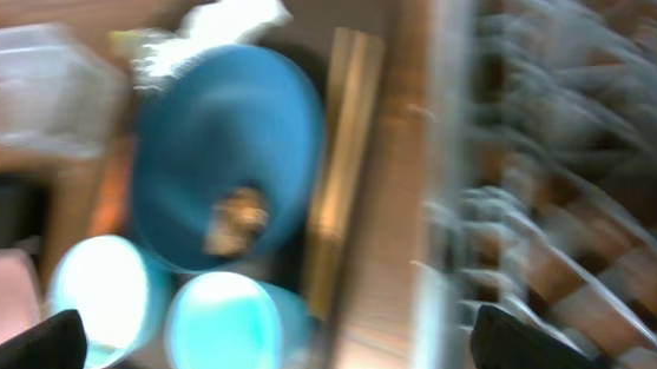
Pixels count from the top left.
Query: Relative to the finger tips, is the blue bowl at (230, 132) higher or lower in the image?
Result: higher
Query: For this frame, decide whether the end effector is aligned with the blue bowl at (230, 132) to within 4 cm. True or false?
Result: false
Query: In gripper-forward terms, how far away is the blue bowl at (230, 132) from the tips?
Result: 11.9 in
